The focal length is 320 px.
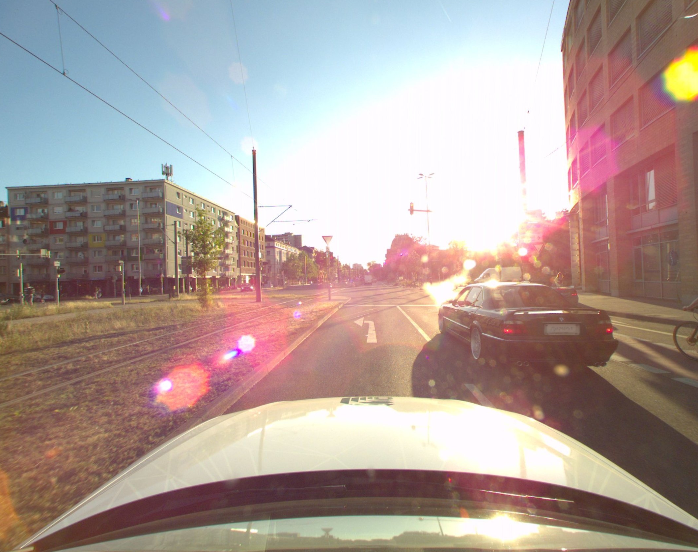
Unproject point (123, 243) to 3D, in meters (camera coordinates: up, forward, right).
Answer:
(5.96, 60.77, -41.50)

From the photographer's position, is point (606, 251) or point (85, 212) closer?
point (606, 251)

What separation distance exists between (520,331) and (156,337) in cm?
943

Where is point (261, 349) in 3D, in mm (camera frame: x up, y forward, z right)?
(-1471, 6598, -1777)

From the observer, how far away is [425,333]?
8391mm

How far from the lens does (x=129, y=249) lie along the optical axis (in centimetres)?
6073

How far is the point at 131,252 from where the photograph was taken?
6110cm

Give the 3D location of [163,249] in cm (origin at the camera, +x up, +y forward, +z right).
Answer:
(476, 6009, -3387)

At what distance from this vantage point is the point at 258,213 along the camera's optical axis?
24056 mm

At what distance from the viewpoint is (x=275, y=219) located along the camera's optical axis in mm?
23826

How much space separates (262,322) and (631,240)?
20.1 meters

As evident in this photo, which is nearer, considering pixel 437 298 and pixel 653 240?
pixel 653 240

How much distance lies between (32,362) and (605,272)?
28.3 m

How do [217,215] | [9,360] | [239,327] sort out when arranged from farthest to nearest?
[217,215], [239,327], [9,360]

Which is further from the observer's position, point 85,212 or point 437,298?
point 85,212

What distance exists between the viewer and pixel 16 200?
6344 cm

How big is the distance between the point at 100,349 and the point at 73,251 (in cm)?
7068

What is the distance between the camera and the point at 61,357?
7333 mm

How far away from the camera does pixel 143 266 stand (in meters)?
60.5

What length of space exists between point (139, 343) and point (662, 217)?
22203 mm

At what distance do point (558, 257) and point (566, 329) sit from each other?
73.8 metres

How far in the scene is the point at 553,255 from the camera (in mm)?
54421

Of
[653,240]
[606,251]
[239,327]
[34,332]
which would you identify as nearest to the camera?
[239,327]
